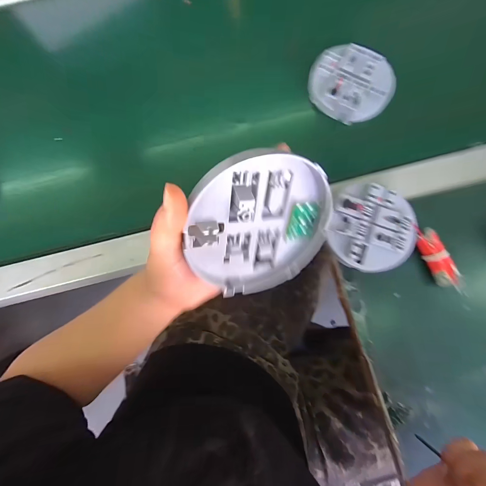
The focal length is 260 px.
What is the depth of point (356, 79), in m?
0.34
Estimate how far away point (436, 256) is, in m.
0.29
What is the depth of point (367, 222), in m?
0.30
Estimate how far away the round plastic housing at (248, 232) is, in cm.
18.6
